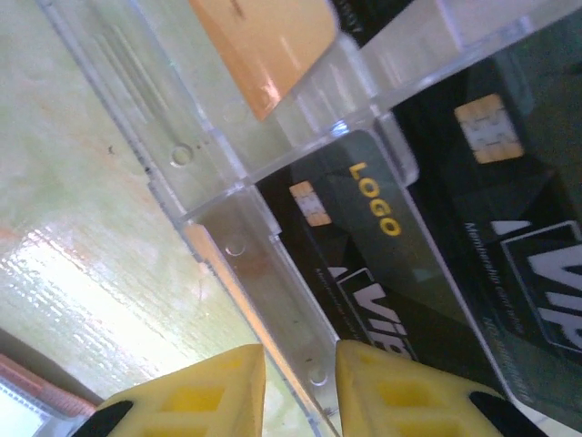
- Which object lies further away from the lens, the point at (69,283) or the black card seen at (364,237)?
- The point at (69,283).
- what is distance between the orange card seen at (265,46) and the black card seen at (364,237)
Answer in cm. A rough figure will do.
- 4 centimetres.
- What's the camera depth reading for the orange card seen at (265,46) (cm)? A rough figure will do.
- 7 centimetres.
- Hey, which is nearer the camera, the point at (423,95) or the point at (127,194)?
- The point at (423,95).
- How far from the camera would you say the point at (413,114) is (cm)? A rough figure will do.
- 7 centimetres.
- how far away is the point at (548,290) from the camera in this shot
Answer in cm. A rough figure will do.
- 6 centimetres.
